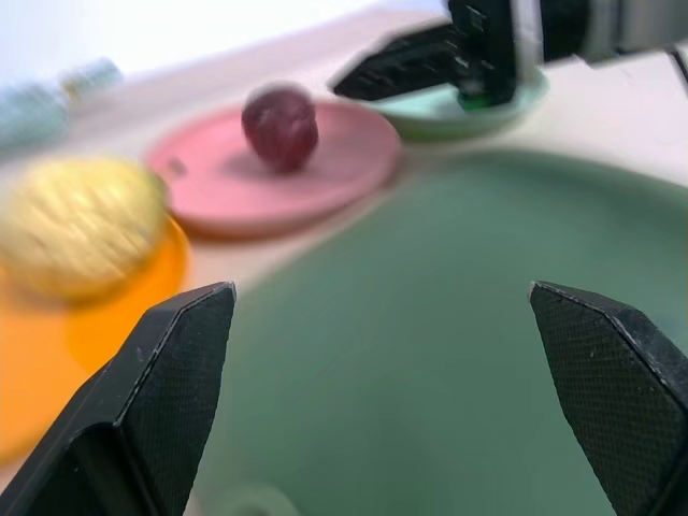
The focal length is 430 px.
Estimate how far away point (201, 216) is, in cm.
27.1
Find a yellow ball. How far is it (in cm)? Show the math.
Position in the image: (84, 220)
Edge pixels: (83, 158), (83, 298)
Size in the image = 298 - 158 = 140 px
Physical size ≈ 7.6 cm
Depth = focal length × physical size / size in the image = 430 × 7.6 / 140 = 23.3 cm
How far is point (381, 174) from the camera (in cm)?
29.9
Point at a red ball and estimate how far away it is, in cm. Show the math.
Position in the image: (277, 120)
Edge pixels: (274, 87), (286, 171)
Size in the image = √((286 - 274)² + (171 - 87)²) = 85 px
Physical size ≈ 6.1 cm
Depth = focal length × physical size / size in the image = 430 × 6.1 / 85 = 30.9 cm
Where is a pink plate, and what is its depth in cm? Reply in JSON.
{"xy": [223, 190], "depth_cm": 32.1}
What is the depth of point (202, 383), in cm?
8.0
